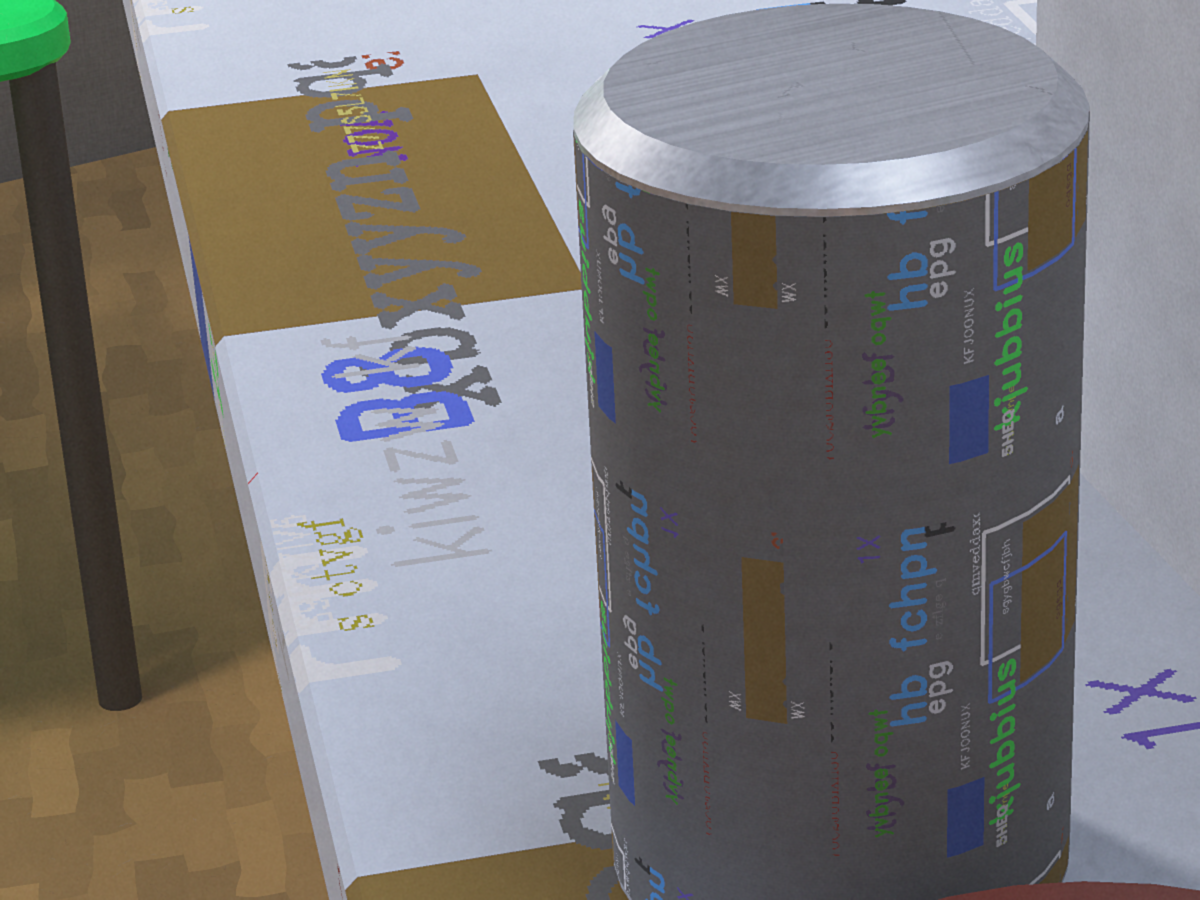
Could you figure out which of point (x=770, y=760) and point (x=260, y=253) is farther away?
A: point (x=770, y=760)
B: point (x=260, y=253)

B

Could you figure out which of the can located at (x=835, y=451) and point (x=590, y=692) is farther away?
A: the can located at (x=835, y=451)
B: point (x=590, y=692)

B

depth from camera for point (x=710, y=38)
A: 10.5 cm
B: 16.5 cm
C: 25.9 cm
D: 40.7 cm

D

